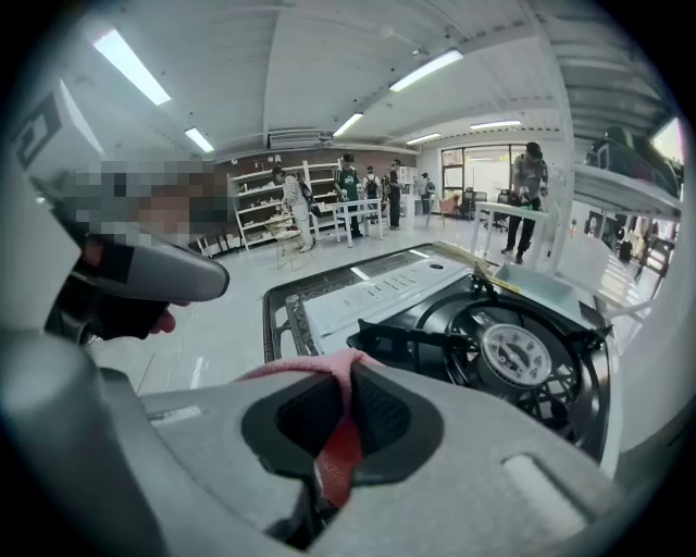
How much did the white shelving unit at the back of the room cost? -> Can't tell from the photo
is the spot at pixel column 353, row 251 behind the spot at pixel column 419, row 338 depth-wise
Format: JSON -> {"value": true}
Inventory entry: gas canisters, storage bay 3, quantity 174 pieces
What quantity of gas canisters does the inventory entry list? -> 174 pieces
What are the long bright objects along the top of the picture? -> They are ceiling lights.
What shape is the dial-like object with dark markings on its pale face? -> Round
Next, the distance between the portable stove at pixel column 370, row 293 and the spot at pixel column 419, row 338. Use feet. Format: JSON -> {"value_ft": 0.3}
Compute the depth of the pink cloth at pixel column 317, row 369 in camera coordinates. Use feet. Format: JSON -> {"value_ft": 0.3}
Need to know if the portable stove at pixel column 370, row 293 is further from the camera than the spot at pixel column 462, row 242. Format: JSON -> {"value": false}
